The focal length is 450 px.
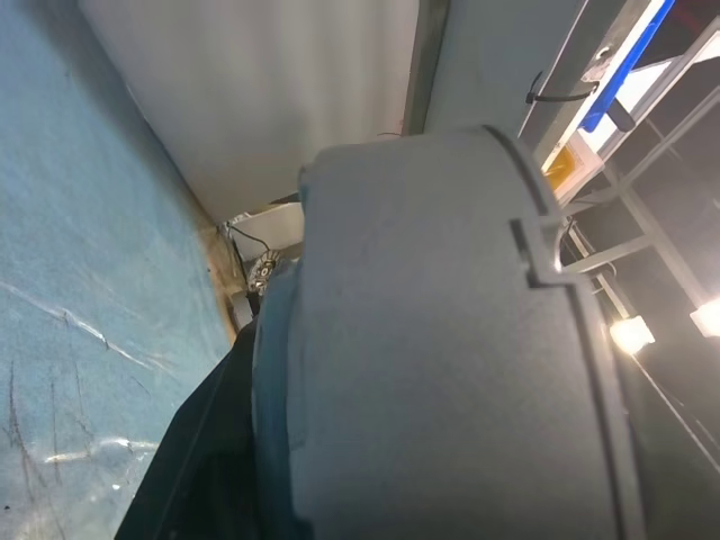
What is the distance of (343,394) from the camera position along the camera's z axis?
0.060 meters

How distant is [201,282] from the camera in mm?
590

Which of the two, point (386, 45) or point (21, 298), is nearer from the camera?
point (21, 298)

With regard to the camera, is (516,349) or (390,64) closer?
(516,349)

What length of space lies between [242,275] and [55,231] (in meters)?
0.576

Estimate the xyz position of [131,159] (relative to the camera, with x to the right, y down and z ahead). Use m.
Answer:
(-0.251, -0.126, 0.489)

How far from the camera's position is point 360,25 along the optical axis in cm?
66.9

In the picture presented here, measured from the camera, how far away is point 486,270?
0.064 m

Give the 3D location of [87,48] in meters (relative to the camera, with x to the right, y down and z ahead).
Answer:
(-0.298, -0.248, 0.484)

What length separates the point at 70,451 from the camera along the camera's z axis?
0.614ft

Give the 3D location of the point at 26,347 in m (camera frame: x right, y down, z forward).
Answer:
(-0.142, 0.032, 0.189)

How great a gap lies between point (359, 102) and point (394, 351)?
0.825 metres

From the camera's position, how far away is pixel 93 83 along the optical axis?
1.505 ft

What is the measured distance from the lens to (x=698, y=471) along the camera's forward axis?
59 mm

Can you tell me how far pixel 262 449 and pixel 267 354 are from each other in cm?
1.4

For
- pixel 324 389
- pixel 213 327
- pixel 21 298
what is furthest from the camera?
pixel 213 327

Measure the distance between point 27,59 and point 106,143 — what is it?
10.7cm

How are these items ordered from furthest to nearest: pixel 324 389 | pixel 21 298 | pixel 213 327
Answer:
1. pixel 213 327
2. pixel 21 298
3. pixel 324 389

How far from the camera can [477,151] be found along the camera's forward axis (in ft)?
0.240

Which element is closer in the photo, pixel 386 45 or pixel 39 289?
pixel 39 289

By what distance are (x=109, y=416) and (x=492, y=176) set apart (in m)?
0.236

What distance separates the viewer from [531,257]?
64 millimetres
